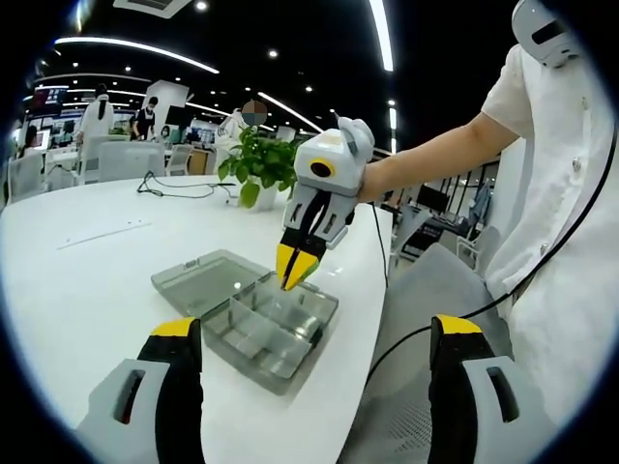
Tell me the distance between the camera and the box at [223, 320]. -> 219 mm
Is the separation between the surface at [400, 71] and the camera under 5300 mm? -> yes
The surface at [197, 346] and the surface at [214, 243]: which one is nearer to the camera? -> the surface at [197, 346]
